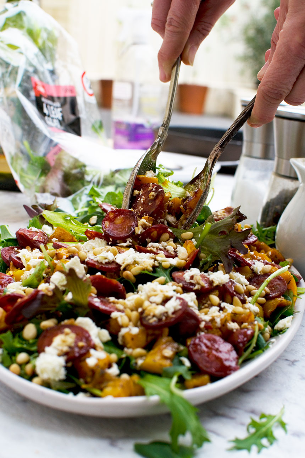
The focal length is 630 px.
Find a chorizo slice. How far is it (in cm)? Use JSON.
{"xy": [77, 344], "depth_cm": 36.7}
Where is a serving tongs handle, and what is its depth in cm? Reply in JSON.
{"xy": [159, 141], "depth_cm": 52.9}
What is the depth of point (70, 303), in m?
0.394
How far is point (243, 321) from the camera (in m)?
0.409
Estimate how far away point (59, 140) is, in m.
0.637
